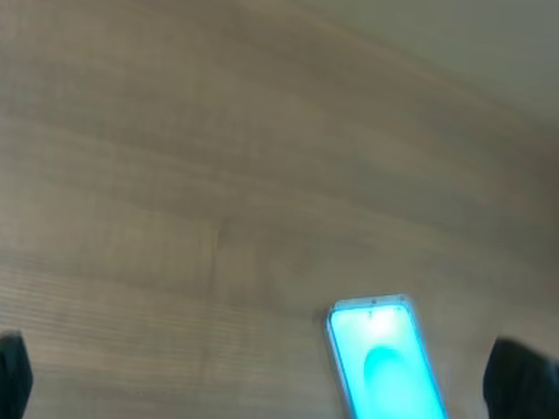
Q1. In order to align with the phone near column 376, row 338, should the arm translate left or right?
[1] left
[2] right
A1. 2

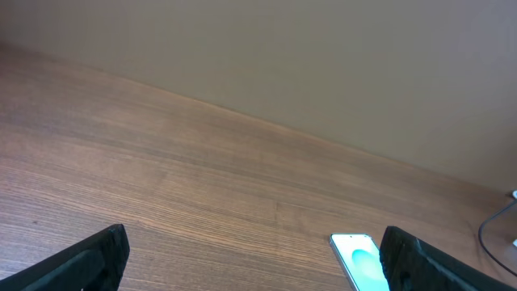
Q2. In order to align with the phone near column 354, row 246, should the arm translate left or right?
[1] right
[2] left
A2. 1

